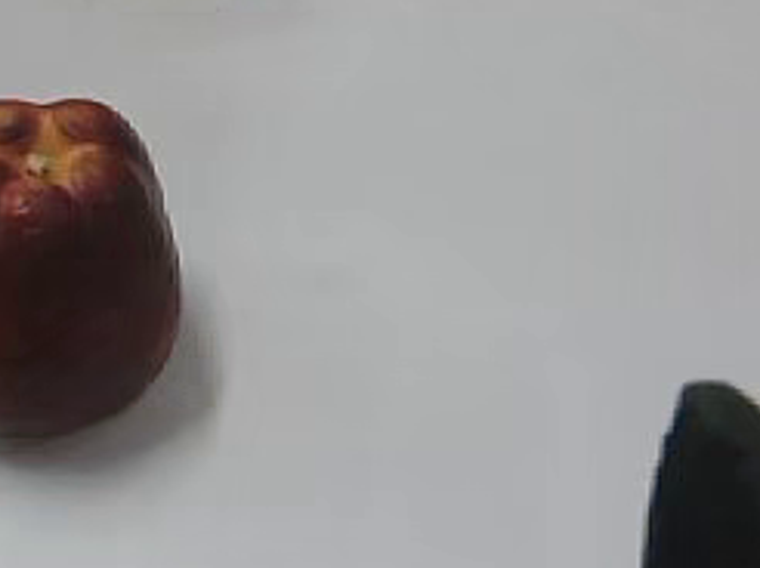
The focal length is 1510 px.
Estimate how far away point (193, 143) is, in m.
0.439
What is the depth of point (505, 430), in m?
0.384
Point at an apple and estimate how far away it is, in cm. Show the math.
Location: (29, 260)
Edges: (30, 103), (30, 436)
Span in the image = 436 − 103 = 333 px
Physical span ≈ 7.9 cm
Depth = focal length × physical span / span in the image = 1510 × 7.9 / 333 = 35.8 cm
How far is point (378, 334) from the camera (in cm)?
40.0
